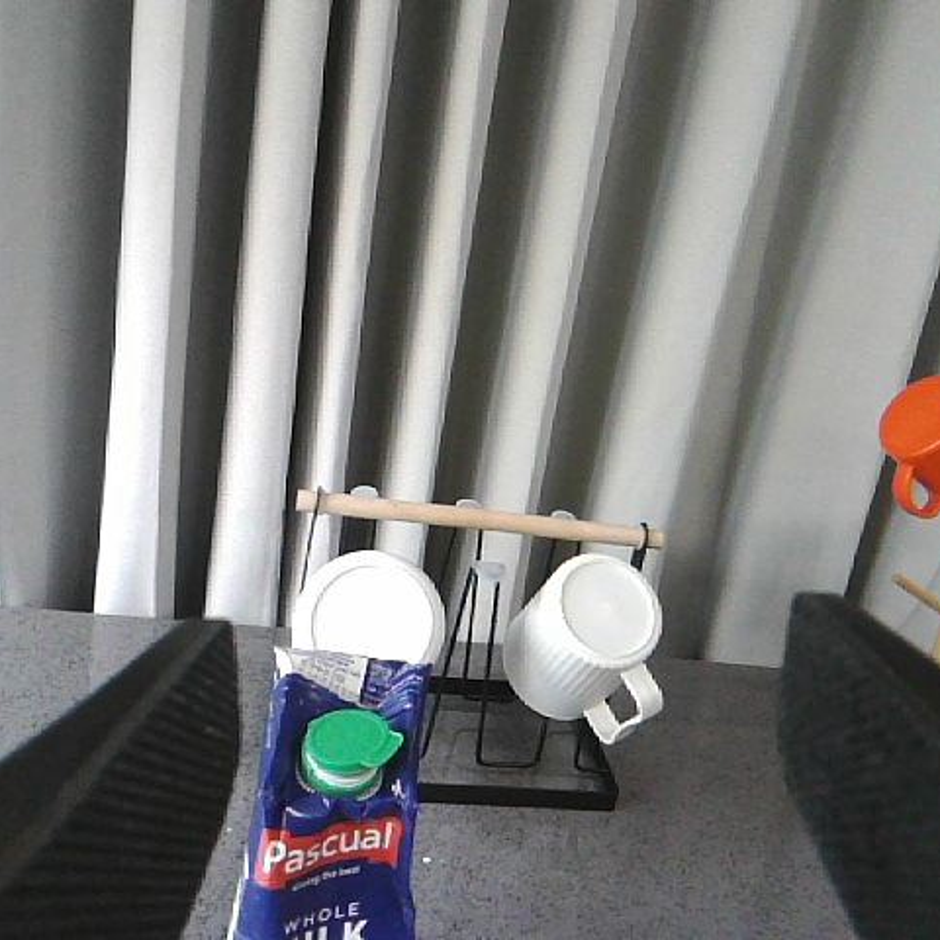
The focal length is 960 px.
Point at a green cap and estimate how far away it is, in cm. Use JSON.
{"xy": [349, 743], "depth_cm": 34.8}
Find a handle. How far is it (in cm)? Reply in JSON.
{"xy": [641, 686], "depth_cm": 58.8}
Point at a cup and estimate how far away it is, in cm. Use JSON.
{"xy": [584, 635], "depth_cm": 58.8}
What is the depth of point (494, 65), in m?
0.690
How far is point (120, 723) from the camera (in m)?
0.083
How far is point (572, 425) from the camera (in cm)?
83.2
